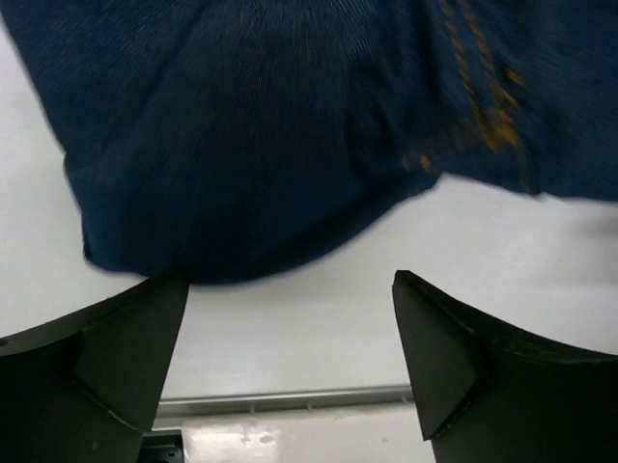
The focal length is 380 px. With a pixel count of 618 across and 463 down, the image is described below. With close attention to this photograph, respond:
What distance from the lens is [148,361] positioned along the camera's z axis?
11.5 centimetres

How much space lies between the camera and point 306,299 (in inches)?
10.59

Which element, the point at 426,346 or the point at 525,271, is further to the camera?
the point at 525,271

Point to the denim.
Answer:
[269, 125]

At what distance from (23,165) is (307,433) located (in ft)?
1.024

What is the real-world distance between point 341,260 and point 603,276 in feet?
0.719

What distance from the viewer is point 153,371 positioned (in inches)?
4.66

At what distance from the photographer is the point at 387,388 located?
0.340 m

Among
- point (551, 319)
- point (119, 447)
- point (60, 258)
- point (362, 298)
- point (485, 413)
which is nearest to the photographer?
point (485, 413)

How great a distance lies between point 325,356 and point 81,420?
0.241 meters

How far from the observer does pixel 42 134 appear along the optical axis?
0.186 meters

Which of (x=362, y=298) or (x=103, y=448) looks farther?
(x=362, y=298)

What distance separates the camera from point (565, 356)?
6.5cm

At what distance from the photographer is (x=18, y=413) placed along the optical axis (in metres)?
0.064

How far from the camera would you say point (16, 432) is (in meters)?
0.066

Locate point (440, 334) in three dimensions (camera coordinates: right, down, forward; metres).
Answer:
(0.036, 0.025, 0.097)

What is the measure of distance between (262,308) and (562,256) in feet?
0.740

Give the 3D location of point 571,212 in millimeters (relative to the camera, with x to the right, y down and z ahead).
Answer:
(186, -16, 259)
